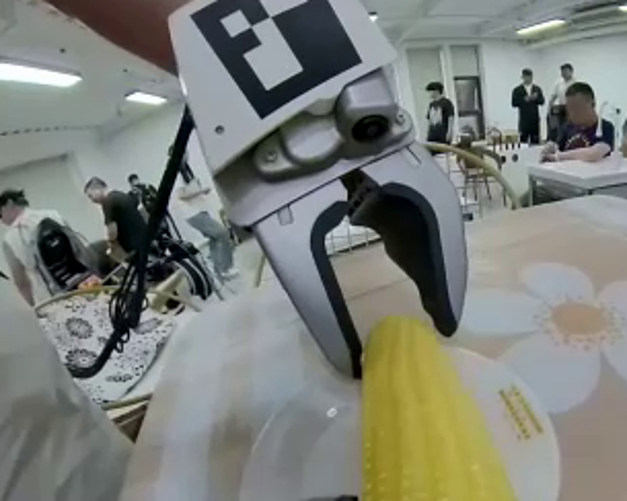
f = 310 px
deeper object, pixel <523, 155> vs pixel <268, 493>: pixel <523, 155>
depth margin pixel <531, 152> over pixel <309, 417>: 361.0 cm
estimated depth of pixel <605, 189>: 102.4 cm
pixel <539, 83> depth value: 459.6 cm
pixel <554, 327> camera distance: 15.9 cm
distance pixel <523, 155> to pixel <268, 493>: 488.6 cm
